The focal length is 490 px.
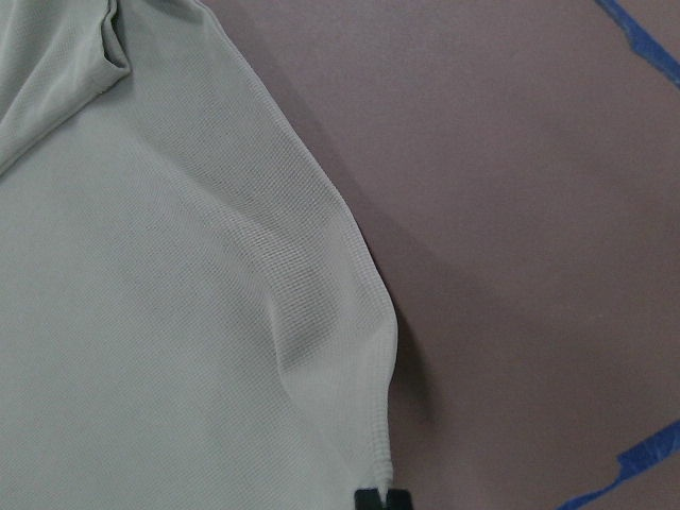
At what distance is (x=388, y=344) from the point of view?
0.232 m

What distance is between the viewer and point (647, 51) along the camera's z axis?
0.218 meters

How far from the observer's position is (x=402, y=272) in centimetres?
24.6

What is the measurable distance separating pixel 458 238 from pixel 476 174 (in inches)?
1.26

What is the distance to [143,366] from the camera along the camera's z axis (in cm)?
28.9

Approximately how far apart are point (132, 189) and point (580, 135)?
25.0 centimetres

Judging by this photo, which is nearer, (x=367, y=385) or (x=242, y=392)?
(x=367, y=385)

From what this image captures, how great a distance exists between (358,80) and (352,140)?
0.033m

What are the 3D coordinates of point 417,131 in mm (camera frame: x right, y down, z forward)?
(38, -62, 249)

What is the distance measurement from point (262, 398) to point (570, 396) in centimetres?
15.1

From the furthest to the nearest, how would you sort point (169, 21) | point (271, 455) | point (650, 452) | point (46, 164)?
point (46, 164)
point (169, 21)
point (271, 455)
point (650, 452)

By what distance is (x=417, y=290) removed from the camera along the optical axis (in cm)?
24.3

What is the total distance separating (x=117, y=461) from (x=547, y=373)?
246mm

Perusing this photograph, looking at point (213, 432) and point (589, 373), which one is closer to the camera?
point (589, 373)

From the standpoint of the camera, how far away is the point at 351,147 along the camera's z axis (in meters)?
0.259

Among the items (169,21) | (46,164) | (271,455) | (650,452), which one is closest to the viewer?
(650,452)

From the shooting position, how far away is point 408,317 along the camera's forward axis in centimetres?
24.3

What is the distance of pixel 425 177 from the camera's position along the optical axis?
24.6 cm

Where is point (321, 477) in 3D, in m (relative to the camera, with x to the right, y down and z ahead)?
(-0.010, 0.114, 0.250)

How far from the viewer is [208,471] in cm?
27.1

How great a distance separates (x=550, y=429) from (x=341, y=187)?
152 mm

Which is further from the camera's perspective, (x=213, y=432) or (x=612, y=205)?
(x=213, y=432)

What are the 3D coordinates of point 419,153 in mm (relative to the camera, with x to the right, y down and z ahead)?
(39, -50, 248)
